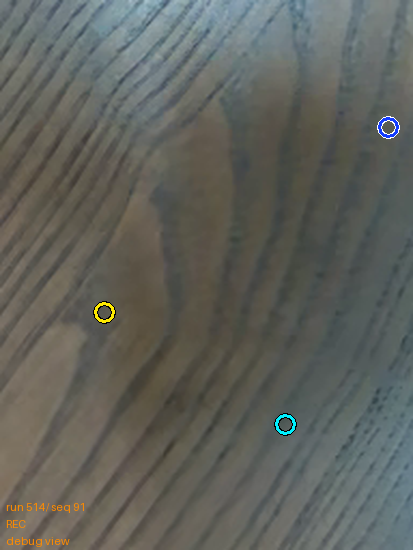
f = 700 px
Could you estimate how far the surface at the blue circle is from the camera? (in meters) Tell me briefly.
Close to 0.182m.
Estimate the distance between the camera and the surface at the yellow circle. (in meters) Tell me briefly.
It's about 0.180m away.
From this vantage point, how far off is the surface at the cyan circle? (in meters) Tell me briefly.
Maybe 0.190m.
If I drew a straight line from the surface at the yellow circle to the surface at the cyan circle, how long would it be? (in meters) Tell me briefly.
approx 0.056m
